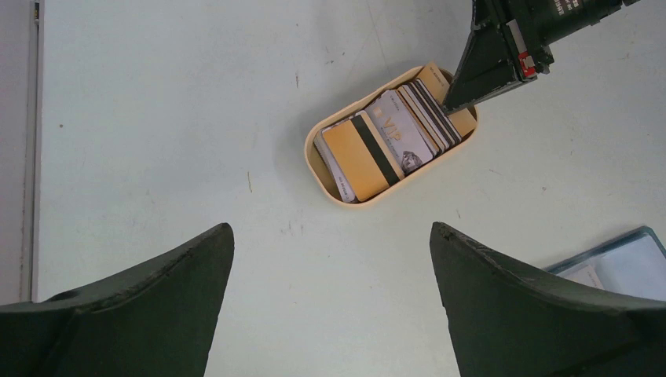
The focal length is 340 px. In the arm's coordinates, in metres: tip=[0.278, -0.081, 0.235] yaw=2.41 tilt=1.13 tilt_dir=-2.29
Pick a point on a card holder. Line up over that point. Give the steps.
Card holder: pixel (312, 159)
Where the gripper would land: (337, 257)
Gap right in the image: about -0.025 m
Gap up in the image: about 0.101 m
Image right, in the arm's axes = (cos(yaw), sin(yaw)) = (cos(2.41), sin(2.41)) = (-0.744, 0.668)
Image up, in the arm's axes = (-sin(yaw), cos(yaw)) = (-0.668, -0.744)
Move = gap right * image right + gap up * image up = -0.025 * (-0.744, 0.668) + 0.101 * (-0.668, -0.744) = (-0.049, -0.092) m
New position = tip + move = (0.278, -0.081) + (-0.049, -0.092) = (0.229, -0.173) m
Length of the move = sqrt((-0.049)^2 + (-0.092)^2) = 0.104 m
Already lined up (within 0.02 m)? 0.104 >= 0.02, so no
